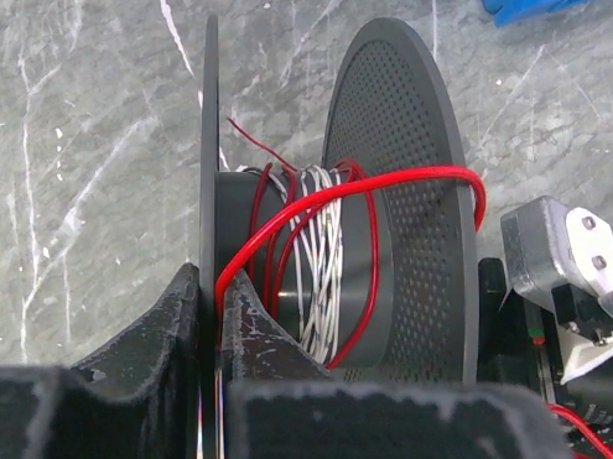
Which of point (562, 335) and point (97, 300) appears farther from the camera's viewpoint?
point (97, 300)

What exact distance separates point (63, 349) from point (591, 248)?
30.9 centimetres

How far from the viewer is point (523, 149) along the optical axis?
16.23 inches

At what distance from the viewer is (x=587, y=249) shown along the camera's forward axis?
0.763ft

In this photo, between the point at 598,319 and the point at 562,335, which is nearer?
the point at 598,319

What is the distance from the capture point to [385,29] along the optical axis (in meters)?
0.186

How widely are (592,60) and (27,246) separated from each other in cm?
43.5

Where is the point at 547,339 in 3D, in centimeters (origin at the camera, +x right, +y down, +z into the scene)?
(11.3, 5.2, 27.1)

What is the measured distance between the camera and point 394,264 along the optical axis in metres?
0.176

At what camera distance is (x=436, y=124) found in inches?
6.08

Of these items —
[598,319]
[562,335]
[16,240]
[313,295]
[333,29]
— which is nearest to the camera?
[313,295]

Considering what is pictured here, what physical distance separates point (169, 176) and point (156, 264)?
0.061 m

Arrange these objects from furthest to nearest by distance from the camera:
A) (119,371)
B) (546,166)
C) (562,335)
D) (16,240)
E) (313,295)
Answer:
(546,166) → (16,240) → (562,335) → (313,295) → (119,371)

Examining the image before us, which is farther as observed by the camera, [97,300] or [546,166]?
[546,166]

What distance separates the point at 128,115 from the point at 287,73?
11.8 centimetres

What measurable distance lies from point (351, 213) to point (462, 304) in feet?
0.193

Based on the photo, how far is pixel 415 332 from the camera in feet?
0.529

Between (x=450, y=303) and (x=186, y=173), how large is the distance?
0.847ft

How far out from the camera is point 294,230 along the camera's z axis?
0.183 m

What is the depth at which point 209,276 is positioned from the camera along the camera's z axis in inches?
4.92

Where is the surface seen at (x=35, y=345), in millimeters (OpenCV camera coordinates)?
(-182, 79, 341)

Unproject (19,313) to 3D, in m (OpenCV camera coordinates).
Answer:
(-0.194, 0.057, 0.340)

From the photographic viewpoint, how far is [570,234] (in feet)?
0.760
